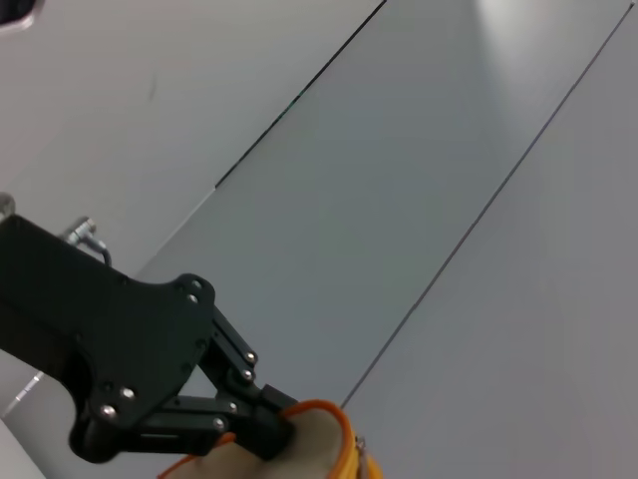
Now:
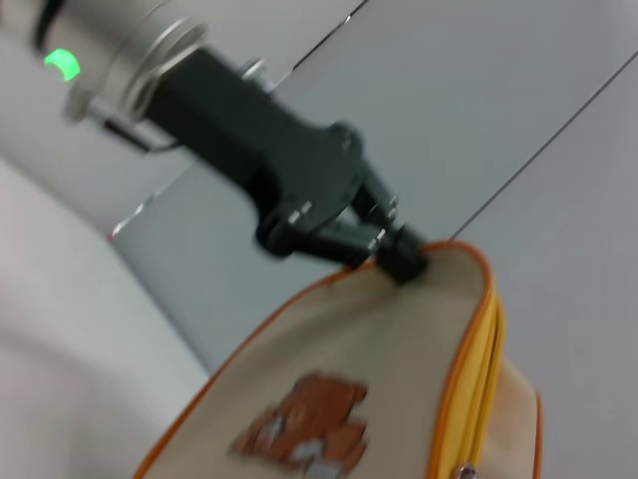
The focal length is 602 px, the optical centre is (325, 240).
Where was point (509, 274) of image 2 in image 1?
[434, 403]
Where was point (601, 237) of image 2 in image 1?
[519, 349]
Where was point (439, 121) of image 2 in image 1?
[343, 247]
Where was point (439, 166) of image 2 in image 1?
[348, 293]
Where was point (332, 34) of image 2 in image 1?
[231, 173]
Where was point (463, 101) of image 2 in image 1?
[363, 224]
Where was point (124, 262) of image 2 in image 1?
[18, 448]
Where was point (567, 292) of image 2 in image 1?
[496, 416]
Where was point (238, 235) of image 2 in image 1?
hidden
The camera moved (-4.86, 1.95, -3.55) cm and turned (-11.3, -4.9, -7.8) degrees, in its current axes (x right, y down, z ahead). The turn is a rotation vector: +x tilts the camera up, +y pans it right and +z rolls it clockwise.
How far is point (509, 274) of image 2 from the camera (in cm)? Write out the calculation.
Match in image 1: (434, 403)
Lens distortion: small
Corrected for the turn = (434, 403) rotated by (11.3, 4.9, 7.8) degrees = (468, 299)
Disparity in x = 468 − 509 = -41 px
Pixels from centre = 468 − 325 = 143 px
Depth = (focal length × move right − pixels from centre × move ahead) / disparity = (602 × (-4.86) − 143 × (-3.55)) / (-41) = (-2925.72 − (-507.65)) / (-41) = -2418.07 / (-41) = 59.0 cm
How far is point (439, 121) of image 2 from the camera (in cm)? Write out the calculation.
Match in image 1: (343, 247)
Lens distortion: small
Corrected for the turn = (343, 247) rotated by (11.3, 4.9, 7.8) degrees = (403, 133)
Disparity in x = 403 − 439 = -36 px
Pixels from centre = 403 − 325 = 78 px
Depth = (focal length × move right − pixels from centre × move ahead) / disparity = (602 × (-4.86) − 78 × (-3.55)) / (-36) = (-2925.72 − (-276.9)) / (-36) = -2648.82 / (-36) = 73.6 cm
